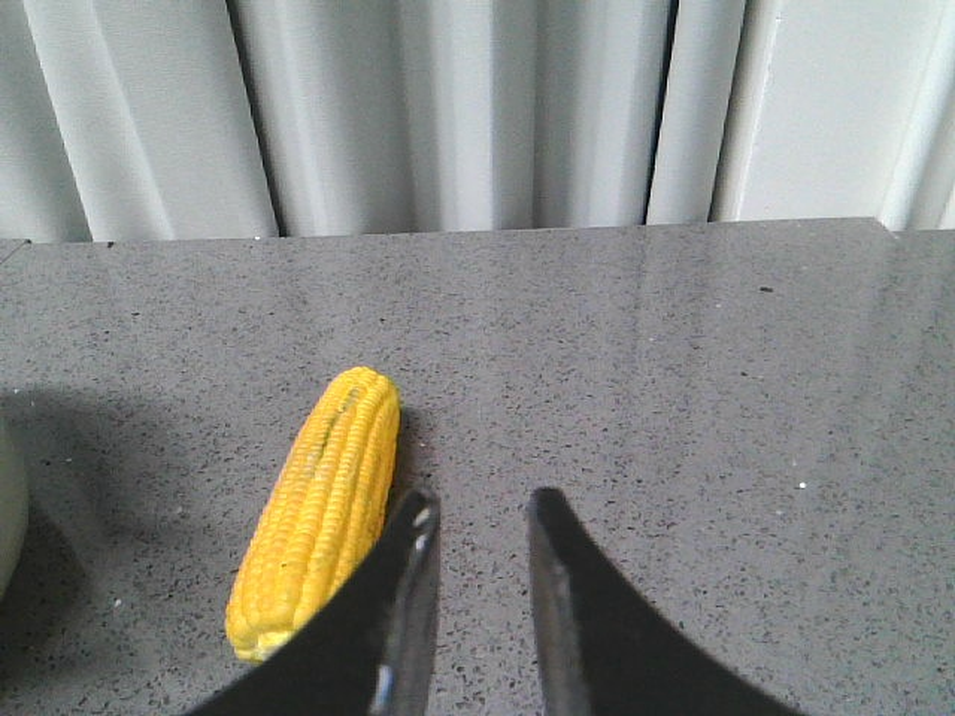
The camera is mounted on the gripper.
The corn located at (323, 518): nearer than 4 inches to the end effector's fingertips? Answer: No.
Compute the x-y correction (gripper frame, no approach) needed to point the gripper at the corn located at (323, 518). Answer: 2.4 inches left; 3.7 inches down.
